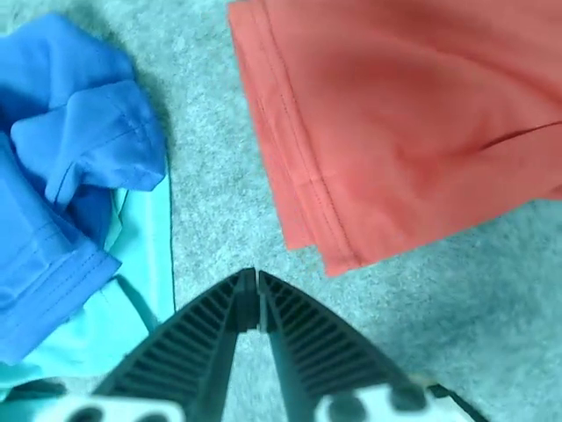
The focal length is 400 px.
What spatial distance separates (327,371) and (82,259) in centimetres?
11.2

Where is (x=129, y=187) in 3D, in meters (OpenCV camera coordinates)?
(-0.061, -0.008, 0.168)

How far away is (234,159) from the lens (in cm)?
19.5

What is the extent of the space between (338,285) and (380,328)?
32 mm

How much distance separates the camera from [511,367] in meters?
0.21

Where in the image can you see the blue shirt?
(61, 149)

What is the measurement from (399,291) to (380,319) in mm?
19

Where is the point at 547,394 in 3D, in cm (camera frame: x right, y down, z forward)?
(14.4, 9.9, 21.0)

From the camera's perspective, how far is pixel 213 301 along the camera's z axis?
0.11m

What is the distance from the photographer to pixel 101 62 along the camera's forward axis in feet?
0.54

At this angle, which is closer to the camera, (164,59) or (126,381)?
(126,381)

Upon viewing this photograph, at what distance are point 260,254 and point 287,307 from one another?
10.0 centimetres

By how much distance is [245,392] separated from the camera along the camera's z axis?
8.71 inches

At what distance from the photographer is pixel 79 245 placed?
0.15m

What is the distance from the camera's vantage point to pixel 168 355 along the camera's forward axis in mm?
91

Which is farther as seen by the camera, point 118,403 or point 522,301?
point 522,301

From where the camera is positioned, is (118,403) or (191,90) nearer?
(118,403)

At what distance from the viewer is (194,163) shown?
196mm

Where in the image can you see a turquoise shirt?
(141, 265)
